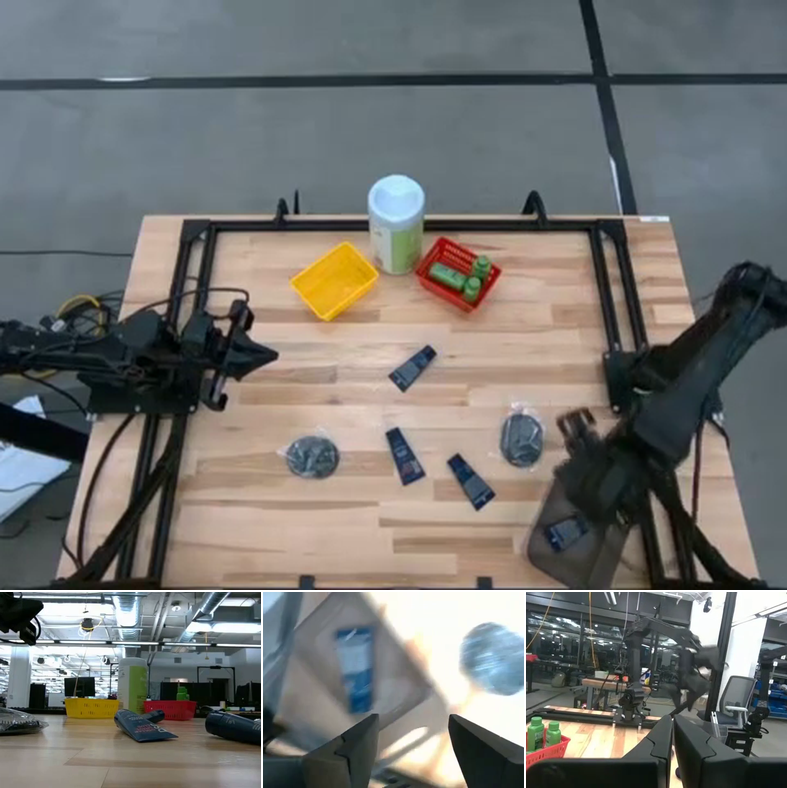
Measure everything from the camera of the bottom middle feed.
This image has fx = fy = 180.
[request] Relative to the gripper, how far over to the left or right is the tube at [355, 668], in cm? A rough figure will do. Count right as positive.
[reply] -6
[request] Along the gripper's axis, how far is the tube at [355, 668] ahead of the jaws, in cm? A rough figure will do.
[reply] 12
